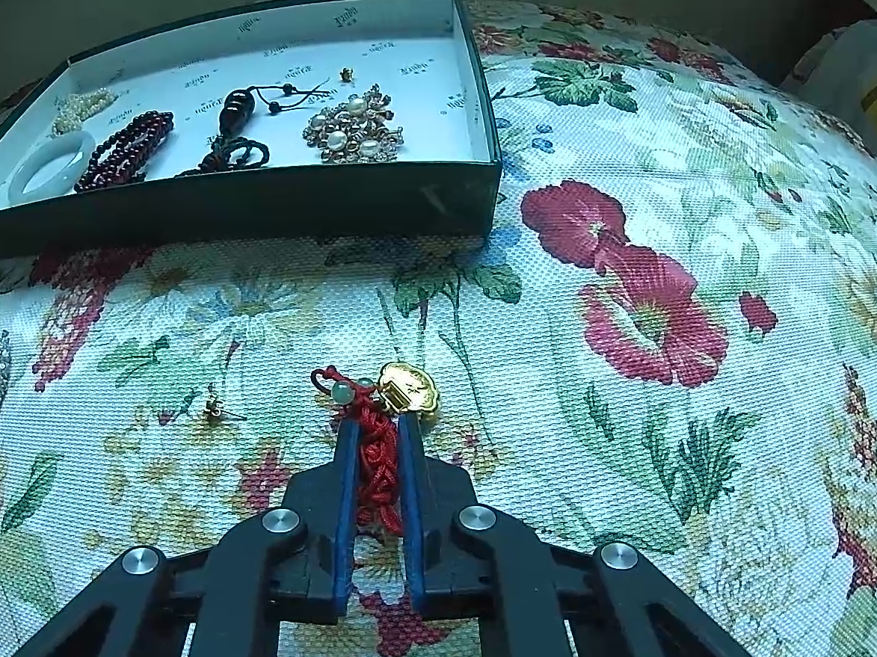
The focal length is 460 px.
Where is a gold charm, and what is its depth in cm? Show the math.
Location: (412, 393)
Opposite edges: (376, 385), (439, 393)
Apparent span = sqrt((439 - 376)^2 + (393 - 385)^2) = 64 px
True span: about 1.9 cm
Depth = focal length * true span / apparent span = 460 * 1.9 / 64 = 13.7 cm
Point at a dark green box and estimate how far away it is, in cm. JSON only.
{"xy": [225, 214], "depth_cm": 16.7}
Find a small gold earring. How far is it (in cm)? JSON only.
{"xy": [217, 409], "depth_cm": 13.8}
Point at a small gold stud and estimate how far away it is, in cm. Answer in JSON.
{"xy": [346, 73], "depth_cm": 24.2}
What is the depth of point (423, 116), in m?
0.216
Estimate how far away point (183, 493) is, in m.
0.125
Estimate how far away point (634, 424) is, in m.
0.125
